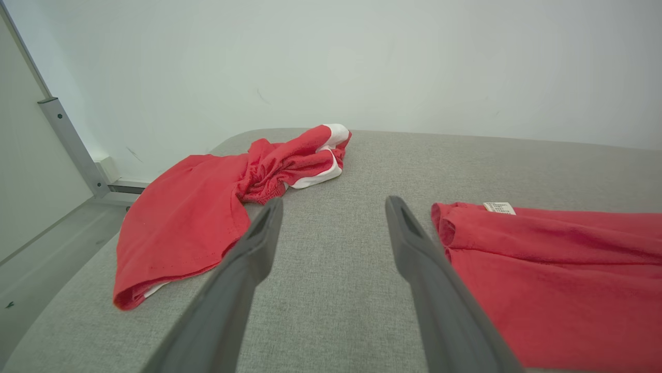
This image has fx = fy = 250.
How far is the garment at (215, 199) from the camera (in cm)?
25.9
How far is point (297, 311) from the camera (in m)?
0.20
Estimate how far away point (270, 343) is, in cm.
18.2
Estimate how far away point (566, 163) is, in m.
0.35
